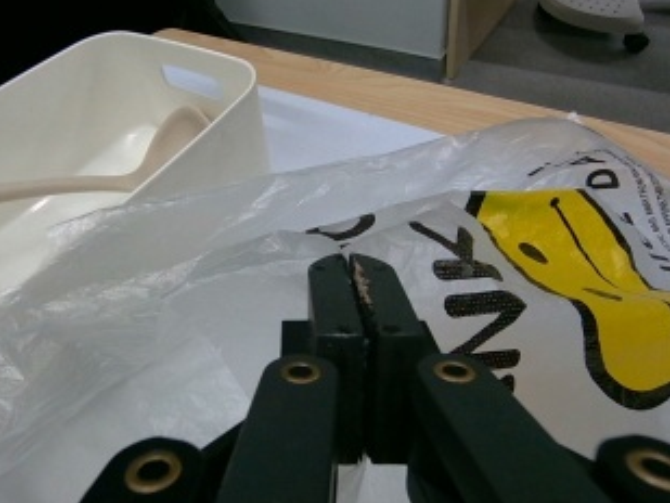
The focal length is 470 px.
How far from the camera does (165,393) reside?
0.873 ft

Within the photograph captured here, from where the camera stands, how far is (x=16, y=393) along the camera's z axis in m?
0.210

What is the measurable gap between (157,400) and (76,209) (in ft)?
0.673

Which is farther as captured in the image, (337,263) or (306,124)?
(306,124)

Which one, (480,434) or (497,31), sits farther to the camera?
(497,31)

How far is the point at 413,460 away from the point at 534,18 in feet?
6.458

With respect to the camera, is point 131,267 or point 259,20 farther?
point 259,20

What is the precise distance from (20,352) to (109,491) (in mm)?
205

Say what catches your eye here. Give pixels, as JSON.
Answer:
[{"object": "plastic bag", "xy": [512, 274]}]

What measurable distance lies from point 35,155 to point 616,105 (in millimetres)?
1449

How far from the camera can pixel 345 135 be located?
1.337 feet

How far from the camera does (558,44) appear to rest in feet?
5.184

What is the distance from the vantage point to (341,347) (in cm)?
7.7

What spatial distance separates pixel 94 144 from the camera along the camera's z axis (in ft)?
1.375

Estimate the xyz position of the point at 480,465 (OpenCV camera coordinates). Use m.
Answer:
(0.016, 0.023, 0.052)

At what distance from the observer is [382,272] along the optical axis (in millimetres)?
102

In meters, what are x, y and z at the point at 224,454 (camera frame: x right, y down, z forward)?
(-0.015, 0.027, 0.062)

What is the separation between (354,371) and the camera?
0.254 ft
